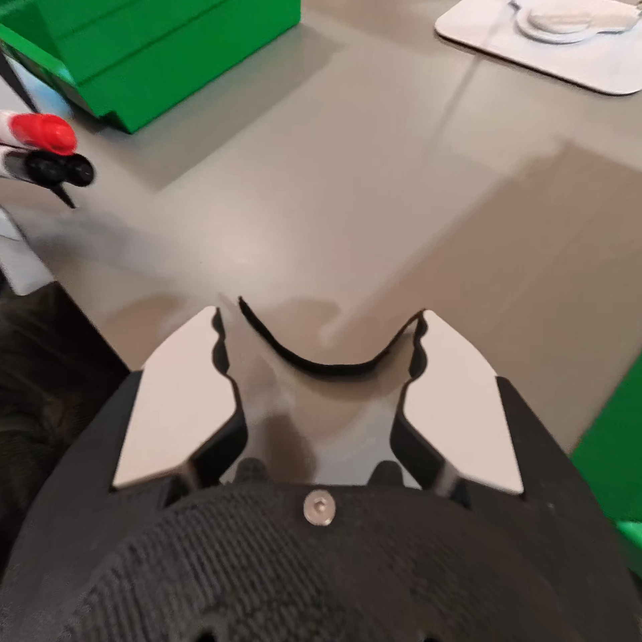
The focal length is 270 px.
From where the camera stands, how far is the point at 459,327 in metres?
0.182

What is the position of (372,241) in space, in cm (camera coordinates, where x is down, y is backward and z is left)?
(-6.3, -21.3, -4.1)

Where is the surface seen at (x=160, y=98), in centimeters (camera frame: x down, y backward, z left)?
(-22.8, -27.6, 16.4)

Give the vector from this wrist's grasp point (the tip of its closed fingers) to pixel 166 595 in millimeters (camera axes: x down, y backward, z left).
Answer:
(48, 106, 23)

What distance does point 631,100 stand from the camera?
257 mm

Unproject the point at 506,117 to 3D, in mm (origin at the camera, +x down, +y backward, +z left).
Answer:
(-195, -258, -177)

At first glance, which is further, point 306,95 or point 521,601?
point 306,95

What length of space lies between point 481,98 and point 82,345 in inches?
18.04

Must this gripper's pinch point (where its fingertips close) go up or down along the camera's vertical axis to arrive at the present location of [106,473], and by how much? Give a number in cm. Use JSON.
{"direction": "down", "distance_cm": 4.0}

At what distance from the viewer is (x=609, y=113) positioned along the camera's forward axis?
252 mm

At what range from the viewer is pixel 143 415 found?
71 mm

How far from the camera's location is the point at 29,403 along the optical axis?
22.1 centimetres

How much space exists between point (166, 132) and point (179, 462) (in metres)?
0.338

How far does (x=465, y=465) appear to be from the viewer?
0.202ft

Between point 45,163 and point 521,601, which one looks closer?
point 521,601

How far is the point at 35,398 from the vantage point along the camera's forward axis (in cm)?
22.3

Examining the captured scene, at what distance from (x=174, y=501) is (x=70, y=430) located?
9.02 inches

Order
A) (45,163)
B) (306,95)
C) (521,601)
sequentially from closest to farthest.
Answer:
(521,601) → (45,163) → (306,95)

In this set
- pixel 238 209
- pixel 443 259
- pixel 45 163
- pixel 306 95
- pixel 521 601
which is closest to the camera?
pixel 521 601

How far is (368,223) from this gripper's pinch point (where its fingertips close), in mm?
111

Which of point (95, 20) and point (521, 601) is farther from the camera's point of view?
point (95, 20)

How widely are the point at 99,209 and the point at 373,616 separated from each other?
1.058 feet

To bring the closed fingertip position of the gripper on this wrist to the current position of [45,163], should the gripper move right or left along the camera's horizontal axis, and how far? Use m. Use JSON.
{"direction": "left", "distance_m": 0.147}

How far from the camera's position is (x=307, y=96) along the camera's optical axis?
0.944 ft

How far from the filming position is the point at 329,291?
0.198 meters

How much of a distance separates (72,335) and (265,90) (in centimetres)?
32.3

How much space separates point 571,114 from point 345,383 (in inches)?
13.11
